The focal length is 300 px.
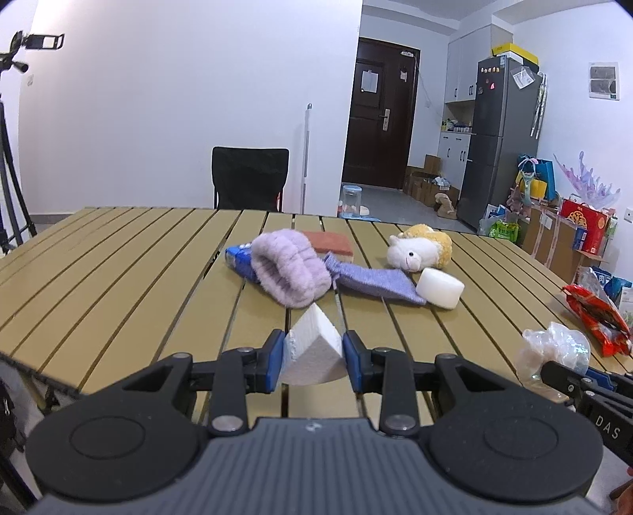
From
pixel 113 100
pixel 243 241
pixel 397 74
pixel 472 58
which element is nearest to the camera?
pixel 243 241

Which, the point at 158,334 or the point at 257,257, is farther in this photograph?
the point at 257,257

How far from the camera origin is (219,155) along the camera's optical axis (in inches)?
48.77

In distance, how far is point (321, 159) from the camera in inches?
67.84

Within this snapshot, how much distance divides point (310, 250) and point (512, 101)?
2.822m

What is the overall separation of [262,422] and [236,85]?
1.895 m

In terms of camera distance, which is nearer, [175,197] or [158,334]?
[158,334]

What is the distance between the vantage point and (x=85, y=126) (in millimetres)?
1498

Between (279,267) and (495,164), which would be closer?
(279,267)

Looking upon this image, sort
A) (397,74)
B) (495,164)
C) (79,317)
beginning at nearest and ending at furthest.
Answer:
(79,317), (495,164), (397,74)

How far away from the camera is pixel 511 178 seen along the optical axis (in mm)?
2244

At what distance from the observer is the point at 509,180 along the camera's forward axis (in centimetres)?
225.1

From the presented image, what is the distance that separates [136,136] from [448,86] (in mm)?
3929

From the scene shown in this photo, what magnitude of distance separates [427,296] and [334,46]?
1.740 meters

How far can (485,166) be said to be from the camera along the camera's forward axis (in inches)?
93.07

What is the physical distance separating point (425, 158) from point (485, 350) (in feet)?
13.754

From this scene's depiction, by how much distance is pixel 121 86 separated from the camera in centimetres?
141.8

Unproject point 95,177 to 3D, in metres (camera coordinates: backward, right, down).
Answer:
(-1.668, -1.623, -0.647)

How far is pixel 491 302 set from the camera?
1.251 ft

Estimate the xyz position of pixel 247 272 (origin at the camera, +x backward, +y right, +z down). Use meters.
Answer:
(-0.369, -0.086, 0.009)

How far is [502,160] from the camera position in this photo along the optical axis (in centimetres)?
218.0

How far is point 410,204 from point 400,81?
1.821 meters

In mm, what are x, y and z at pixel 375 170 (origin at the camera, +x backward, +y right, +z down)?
(-3954, 846, -1337)
